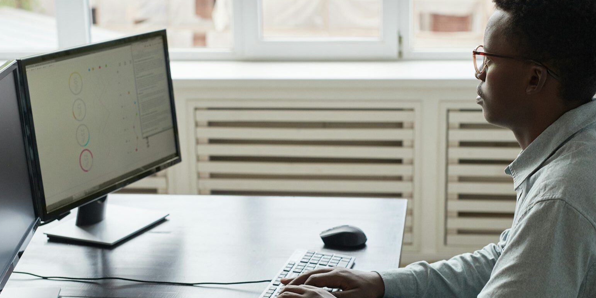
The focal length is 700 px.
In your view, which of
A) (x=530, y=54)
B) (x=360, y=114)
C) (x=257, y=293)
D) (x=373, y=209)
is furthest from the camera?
(x=360, y=114)

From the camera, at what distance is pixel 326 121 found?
3.00m

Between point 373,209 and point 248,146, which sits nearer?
point 373,209

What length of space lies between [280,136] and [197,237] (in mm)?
1319

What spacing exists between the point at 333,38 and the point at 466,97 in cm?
73

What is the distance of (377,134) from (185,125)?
0.82m

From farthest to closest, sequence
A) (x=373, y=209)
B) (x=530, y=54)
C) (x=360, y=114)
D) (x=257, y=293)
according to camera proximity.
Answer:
(x=360, y=114) > (x=373, y=209) > (x=257, y=293) > (x=530, y=54)

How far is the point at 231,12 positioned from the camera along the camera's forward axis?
3243 mm

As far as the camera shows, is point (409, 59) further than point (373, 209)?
Yes

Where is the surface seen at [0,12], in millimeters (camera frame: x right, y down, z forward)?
(-1433, -657, 3375)

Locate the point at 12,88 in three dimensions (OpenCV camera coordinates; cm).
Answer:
(-55, -12, 135)

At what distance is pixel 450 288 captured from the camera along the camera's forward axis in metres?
1.37

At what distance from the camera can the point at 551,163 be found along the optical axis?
3.53ft

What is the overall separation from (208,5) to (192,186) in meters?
0.86

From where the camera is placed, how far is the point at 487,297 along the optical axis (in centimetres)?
101

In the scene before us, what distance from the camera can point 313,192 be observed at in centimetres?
309

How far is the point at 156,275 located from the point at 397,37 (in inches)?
79.4

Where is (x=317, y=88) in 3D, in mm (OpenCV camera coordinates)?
(80, -251, 2885)

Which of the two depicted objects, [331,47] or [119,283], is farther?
[331,47]

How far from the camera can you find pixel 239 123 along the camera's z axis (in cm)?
305

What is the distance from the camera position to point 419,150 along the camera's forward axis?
2.93m

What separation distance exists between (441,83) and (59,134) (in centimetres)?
170

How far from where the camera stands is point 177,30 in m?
3.32
